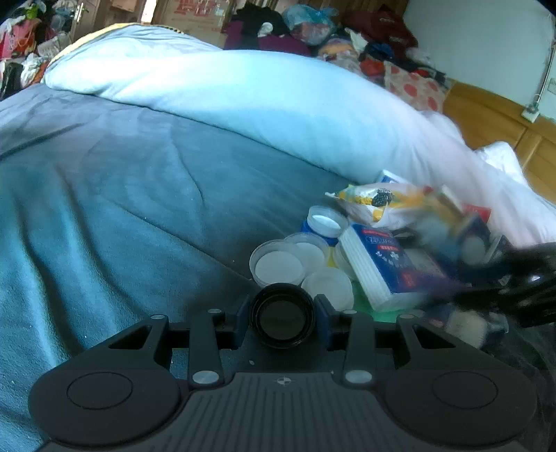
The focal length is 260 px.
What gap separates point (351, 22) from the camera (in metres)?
1.312

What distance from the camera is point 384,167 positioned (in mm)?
416

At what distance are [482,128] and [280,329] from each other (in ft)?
4.841

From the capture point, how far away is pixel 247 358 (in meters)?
0.134

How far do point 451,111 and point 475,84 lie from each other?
26.2 cm

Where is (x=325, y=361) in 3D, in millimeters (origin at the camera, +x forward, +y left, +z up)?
(147, -25, -75)

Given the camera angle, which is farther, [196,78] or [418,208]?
[196,78]

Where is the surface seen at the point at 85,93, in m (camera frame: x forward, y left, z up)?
(0.410, 0.483, 0.353)

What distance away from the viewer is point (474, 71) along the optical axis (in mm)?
992

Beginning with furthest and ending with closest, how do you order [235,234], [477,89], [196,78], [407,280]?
[477,89]
[196,78]
[235,234]
[407,280]

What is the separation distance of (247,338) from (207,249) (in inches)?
3.06

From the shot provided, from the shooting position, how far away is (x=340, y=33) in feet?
4.395

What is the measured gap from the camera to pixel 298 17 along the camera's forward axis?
4.026 feet

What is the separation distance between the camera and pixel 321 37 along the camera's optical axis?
1309 mm

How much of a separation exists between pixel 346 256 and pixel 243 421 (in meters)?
0.175

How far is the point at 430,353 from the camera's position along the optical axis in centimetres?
6.5

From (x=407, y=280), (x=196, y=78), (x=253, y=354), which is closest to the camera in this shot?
(x=253, y=354)

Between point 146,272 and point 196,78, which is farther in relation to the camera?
point 196,78

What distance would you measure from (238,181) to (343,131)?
0.227 meters

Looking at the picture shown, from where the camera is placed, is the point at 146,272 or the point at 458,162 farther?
the point at 458,162

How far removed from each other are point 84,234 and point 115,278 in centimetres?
4.8

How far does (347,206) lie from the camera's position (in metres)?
0.283

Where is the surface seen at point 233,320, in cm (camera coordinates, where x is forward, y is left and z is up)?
(10.6, 2.2, -3.5)
